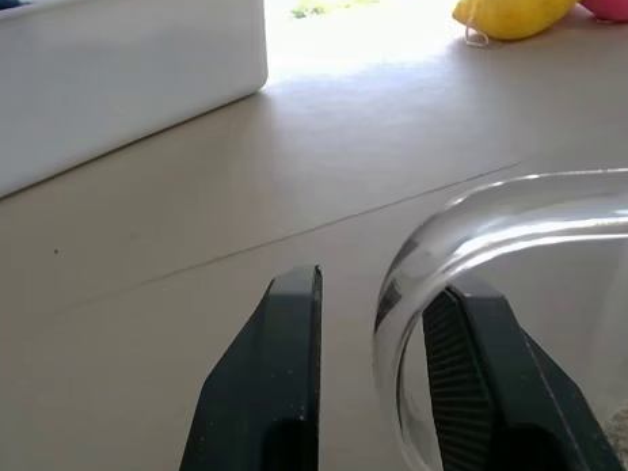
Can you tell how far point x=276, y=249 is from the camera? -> I'd estimate 238 millimetres.
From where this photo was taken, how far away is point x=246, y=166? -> Its depth is about 314 millimetres.
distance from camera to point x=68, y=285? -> I'd say 225 millimetres.
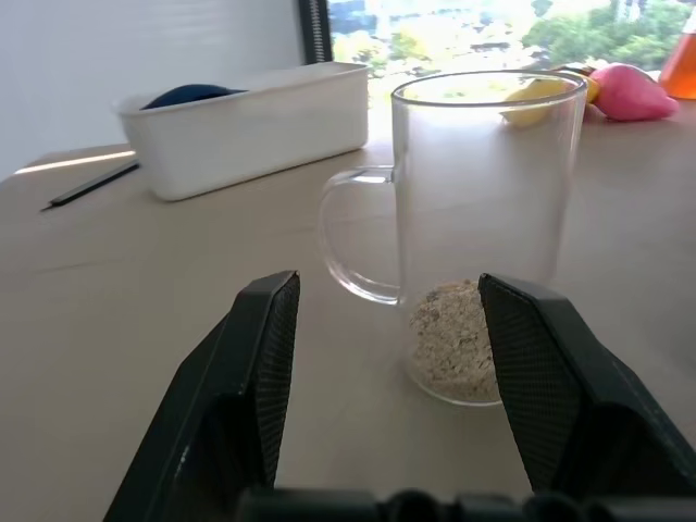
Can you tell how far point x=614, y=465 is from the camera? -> I'd estimate 62 millimetres.
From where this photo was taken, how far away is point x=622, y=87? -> Its depth is about 493 millimetres.
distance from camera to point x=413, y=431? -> I'd say 165 millimetres.
